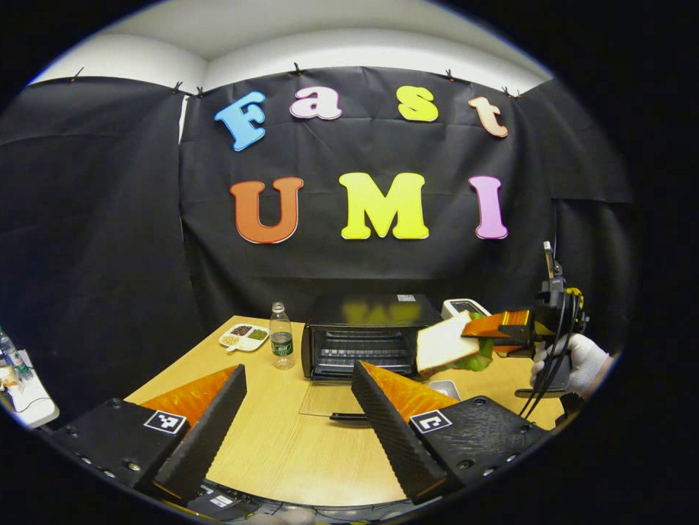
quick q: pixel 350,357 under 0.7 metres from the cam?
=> Yes.
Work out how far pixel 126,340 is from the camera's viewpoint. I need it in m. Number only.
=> 0.489
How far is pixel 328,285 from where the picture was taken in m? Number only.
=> 0.881
